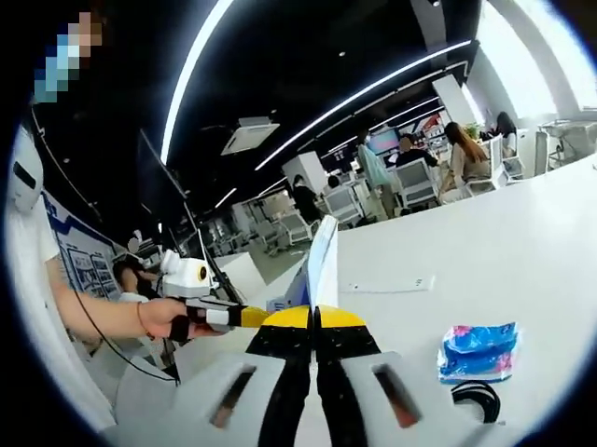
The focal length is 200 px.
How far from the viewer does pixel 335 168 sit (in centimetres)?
392.9

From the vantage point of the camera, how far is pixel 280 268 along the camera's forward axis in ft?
12.069

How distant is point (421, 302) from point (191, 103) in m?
3.060

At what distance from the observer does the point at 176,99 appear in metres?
1.387

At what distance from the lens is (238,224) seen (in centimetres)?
541.2

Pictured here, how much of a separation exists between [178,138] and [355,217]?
3285 mm

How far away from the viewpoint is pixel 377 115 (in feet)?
16.846

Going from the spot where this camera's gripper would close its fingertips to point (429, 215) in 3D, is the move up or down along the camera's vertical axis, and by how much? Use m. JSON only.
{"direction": "up", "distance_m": 0.059}

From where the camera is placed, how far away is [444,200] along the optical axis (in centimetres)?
168.5

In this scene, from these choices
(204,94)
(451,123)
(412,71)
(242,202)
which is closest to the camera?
(451,123)

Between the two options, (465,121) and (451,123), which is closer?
(451,123)

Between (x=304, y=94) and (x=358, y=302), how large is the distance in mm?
3724

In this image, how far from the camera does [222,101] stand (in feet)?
7.792

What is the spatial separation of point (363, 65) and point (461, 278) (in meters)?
3.806

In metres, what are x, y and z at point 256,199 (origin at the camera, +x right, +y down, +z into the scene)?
(-1.532, -0.469, 5.433)

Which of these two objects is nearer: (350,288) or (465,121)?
(350,288)

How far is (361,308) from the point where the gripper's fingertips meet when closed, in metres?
0.394

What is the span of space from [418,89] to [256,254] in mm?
6779

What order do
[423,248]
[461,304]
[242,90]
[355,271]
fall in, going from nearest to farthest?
[461,304] → [423,248] → [355,271] → [242,90]

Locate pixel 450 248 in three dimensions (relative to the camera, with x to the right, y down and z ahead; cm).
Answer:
(42.7, 9.8, 48.5)

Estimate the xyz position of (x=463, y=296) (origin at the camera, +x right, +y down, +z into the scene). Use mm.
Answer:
(321, 169, 294)

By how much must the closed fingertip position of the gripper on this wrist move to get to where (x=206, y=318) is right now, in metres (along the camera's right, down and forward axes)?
(-0.148, 0.081, 0.080)

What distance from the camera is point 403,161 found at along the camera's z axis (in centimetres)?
234.3

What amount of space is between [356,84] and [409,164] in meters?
2.485

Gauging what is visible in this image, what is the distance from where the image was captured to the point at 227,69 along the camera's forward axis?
177.0 cm

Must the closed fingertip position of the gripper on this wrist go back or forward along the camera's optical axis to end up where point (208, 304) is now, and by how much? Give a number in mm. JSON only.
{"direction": "forward", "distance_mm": 108}
